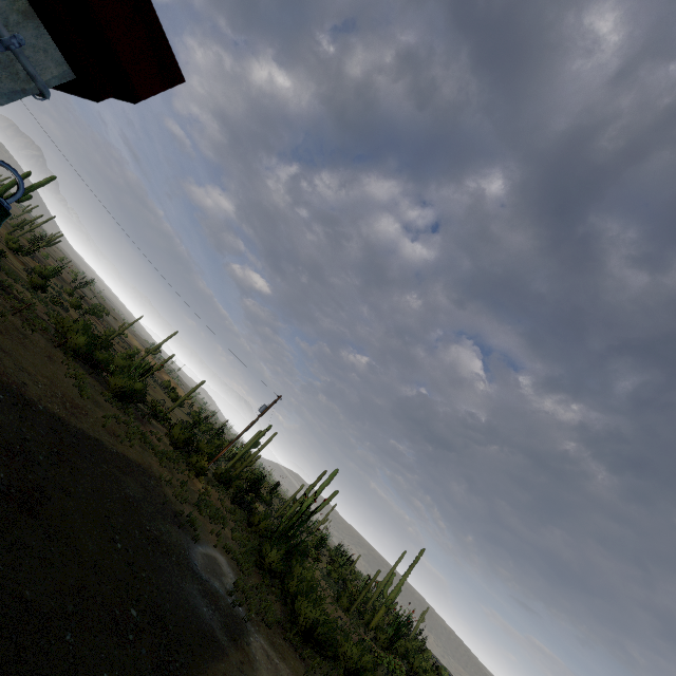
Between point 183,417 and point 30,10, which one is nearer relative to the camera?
point 30,10

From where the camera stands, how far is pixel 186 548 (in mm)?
12594

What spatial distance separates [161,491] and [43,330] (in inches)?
474

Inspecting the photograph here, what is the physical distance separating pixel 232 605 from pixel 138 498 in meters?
5.12

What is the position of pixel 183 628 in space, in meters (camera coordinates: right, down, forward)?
(-3.84, 7.22, 8.39)

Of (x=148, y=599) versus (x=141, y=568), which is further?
(x=141, y=568)

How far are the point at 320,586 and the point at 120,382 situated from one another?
27099mm

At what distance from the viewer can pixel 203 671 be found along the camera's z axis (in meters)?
7.75

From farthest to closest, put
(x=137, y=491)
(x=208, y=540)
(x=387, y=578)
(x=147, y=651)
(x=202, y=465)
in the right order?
(x=387, y=578) → (x=202, y=465) → (x=208, y=540) → (x=137, y=491) → (x=147, y=651)

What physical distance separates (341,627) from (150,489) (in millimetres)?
20220

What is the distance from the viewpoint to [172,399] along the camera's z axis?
64188 millimetres

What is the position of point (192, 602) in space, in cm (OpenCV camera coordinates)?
(-422, 769, 982)

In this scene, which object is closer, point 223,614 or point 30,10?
point 30,10

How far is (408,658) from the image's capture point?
3884cm

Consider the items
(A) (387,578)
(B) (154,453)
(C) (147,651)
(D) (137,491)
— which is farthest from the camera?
(A) (387,578)

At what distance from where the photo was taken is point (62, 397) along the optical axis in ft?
46.1

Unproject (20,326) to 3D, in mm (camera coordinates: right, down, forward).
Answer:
(-15392, -538, 16391)

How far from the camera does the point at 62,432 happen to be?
1116 cm

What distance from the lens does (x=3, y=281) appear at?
2281cm

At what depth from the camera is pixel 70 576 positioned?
6469mm

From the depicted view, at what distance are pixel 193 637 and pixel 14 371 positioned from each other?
10.4 m

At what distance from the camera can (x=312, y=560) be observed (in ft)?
153

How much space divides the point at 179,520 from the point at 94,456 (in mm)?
4698
